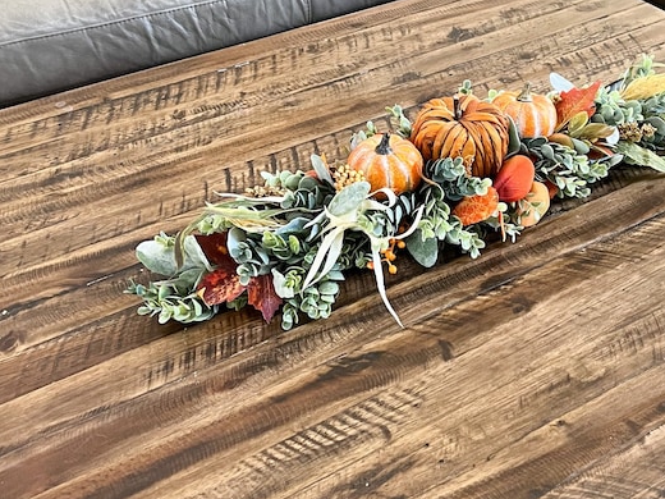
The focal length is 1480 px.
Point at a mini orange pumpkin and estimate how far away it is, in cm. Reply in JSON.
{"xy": [463, 133], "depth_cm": 178.9}
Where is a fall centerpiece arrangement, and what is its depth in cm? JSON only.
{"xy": [423, 193], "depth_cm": 178.2}
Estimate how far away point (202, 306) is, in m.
1.70
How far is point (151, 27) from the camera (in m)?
2.35
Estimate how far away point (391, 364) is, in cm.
166.3
